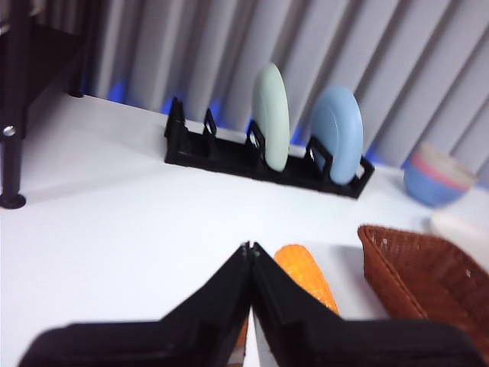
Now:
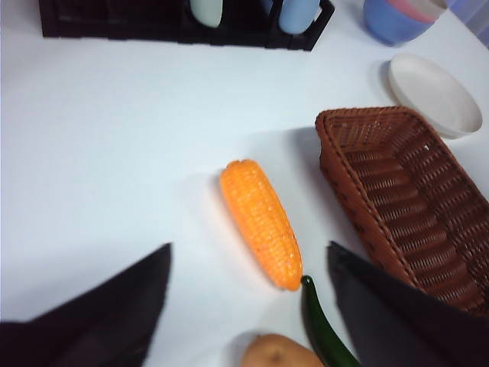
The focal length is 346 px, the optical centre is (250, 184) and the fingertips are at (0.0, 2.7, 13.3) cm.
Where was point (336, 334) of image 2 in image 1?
out of view
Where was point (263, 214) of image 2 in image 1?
[308, 280]
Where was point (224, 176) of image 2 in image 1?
[278, 253]
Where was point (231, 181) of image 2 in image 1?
[283, 256]
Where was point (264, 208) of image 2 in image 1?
[309, 276]
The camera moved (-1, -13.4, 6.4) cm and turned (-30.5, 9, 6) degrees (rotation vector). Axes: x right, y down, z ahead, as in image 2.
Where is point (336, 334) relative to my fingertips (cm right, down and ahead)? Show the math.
Match in image 1: out of view, so can't triangulate
Depth ~ 30.5 cm
Right of the camera = (x - centre x) * depth / focal length = (336 - 250) * 30.5 / 346 = 7.6 cm
Down from the camera = (y - centre y) * depth / focal length = (334 - 184) * 30.5 / 346 = 13.2 cm
Offset = (right, down, depth) - fingertips = (7.6, 13.2, 30.5) - (0.0, 2.7, 13.3) = (7.6, 10.5, 17.2) cm
Would closing now pinch that exact spot? no
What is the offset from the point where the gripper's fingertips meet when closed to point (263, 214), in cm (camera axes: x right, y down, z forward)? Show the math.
Match in image 1: (308, 280)
Lens distortion: small
With the camera's turn undone = (308, 280) rotated by (30.5, -9, -6) degrees = (252, 88)
Shift in y = 88 - 214 = -126 px
Pixels from centre = 88 - 184 = -96 px
Depth = (focal length * move down - pixels from centre * move ahead) / shift = (346 * (-13.4) - (-96) * 6.4) / (-126) = (-4636.4 - (-614.4)) / (-126) = -4022 / (-126) = 31.9 cm
Right of the camera = (x - centre x) * depth / focal length = (263 - 250) * 31.9 / 346 = 1.2 cm
Down from the camera = (y - centre y) * depth / focal length = (214 - 184) * 31.9 / 346 = 2.8 cm
Offset = (right, down, depth) - fingertips = (1.2, 2.8, 31.9) - (0.0, 2.7, 13.3) = (1.2, 0.1, 18.6) cm
Would closing now pinch that exact spot? no
